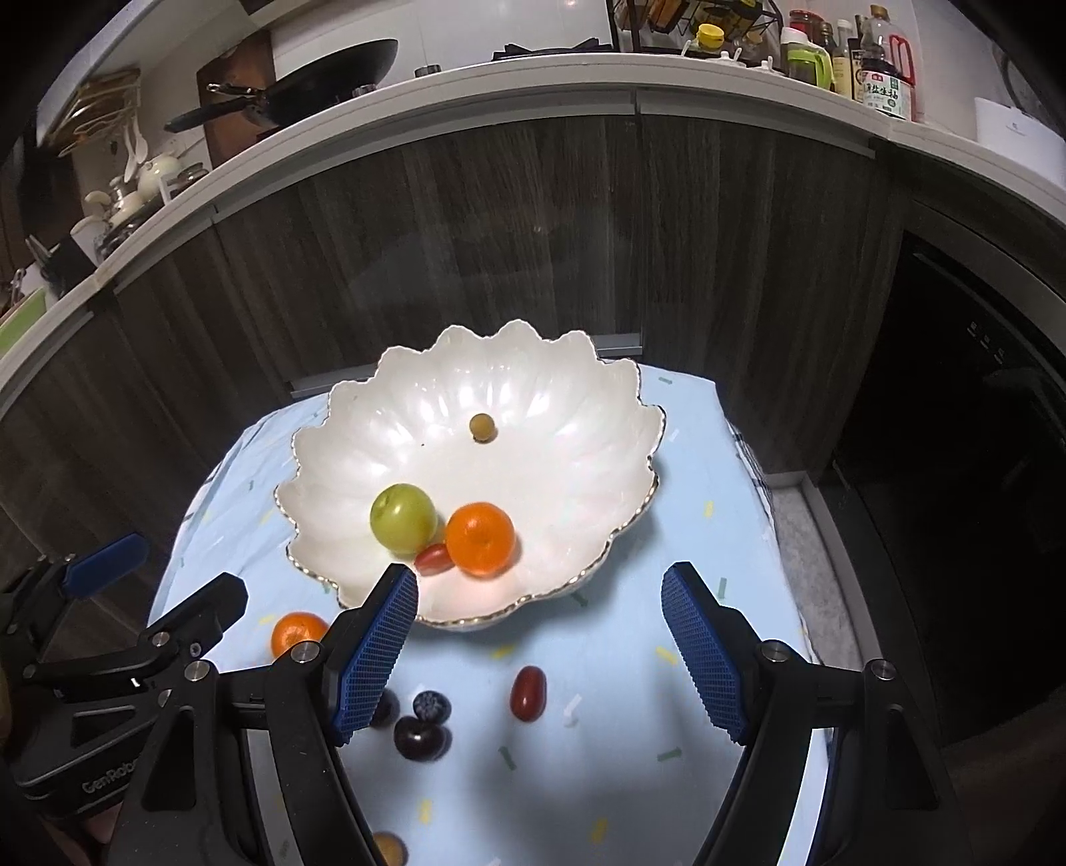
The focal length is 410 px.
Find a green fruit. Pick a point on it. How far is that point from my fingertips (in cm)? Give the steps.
Where the fingertips would meet: pixel (541, 572), depth ≈ 12.9 cm
Green fruit: pixel (401, 512), depth ≈ 26.0 cm
Ahead = object depth - fingertip depth = 26.0 - 12.9 = 13.1 cm
Right of the fingertips ≈ -9.2 cm
Down from the fingertips ≈ -0.1 cm
Total distance = √(ahead² + right² + down²) = √(13.1² + (-9.2)² + (-0.1)²) = 16.0 cm
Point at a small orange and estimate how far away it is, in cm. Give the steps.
Position in the image: (479, 536)
Edges: (480, 502), (480, 577)
Size in pixels = 577 - 502 = 75 px
Real size ≈ 4.8 cm
Depth = focal length · real size / size in pixels = 410 · 4.8 / 75 = 26.2 cm
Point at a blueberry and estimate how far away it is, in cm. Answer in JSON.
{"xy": [431, 705], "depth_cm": 20.1}
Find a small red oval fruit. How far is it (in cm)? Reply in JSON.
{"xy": [531, 683], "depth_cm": 20.5}
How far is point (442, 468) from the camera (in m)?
0.34
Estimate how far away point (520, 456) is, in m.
0.34
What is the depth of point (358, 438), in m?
0.34
